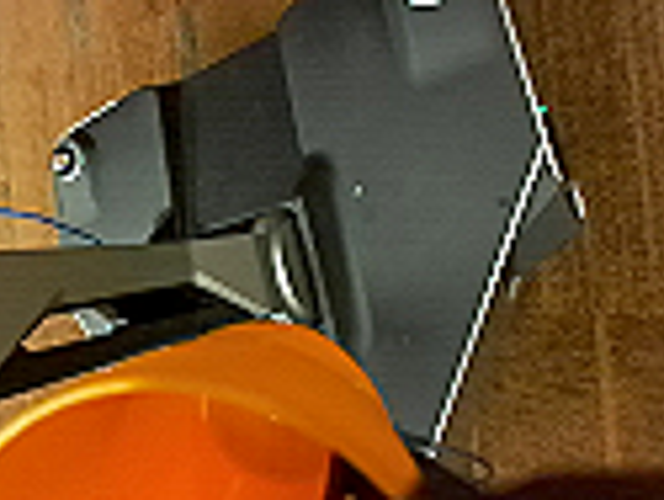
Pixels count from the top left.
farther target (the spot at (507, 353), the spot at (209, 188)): the spot at (507, 353)
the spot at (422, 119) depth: 0.463 meters
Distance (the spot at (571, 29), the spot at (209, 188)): 0.531 meters
